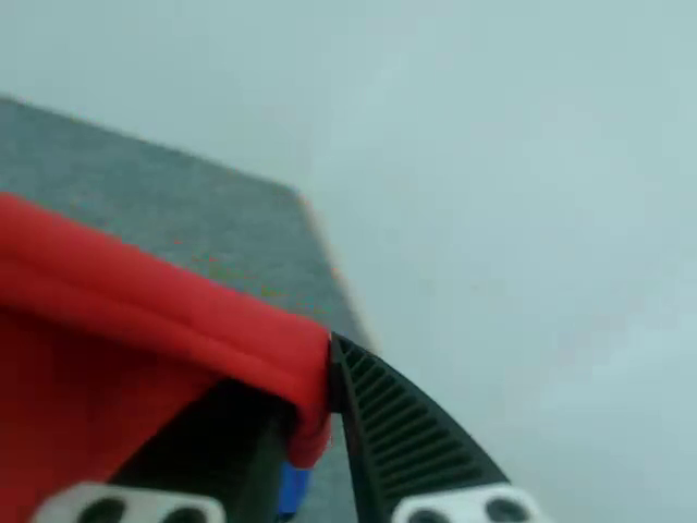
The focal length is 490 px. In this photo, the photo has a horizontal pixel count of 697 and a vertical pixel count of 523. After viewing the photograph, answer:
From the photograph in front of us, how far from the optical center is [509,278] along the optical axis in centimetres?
57.2

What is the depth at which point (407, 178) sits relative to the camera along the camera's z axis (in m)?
0.652

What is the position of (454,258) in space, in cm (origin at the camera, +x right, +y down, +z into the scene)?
(11.9, -0.4, 61.2)

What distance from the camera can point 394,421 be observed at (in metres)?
0.098

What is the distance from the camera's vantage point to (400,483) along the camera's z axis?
0.082m

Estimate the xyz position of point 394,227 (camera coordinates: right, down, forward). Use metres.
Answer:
(0.049, -0.047, 0.666)

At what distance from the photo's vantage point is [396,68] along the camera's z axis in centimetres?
65.5

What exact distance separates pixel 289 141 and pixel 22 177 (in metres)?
0.325

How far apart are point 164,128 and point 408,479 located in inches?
23.32

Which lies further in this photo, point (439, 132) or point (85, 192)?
point (439, 132)

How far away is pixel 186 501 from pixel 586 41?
1.890ft

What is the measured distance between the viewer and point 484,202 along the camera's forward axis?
1.932ft

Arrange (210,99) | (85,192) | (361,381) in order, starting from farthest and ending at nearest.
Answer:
1. (210,99)
2. (85,192)
3. (361,381)

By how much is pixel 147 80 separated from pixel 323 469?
17.44 inches

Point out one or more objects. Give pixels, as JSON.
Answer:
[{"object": "red shirt", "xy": [143, 316]}]

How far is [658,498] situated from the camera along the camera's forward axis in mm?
459

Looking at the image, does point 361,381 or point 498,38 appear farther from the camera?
point 498,38

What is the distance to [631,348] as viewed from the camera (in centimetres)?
49.5
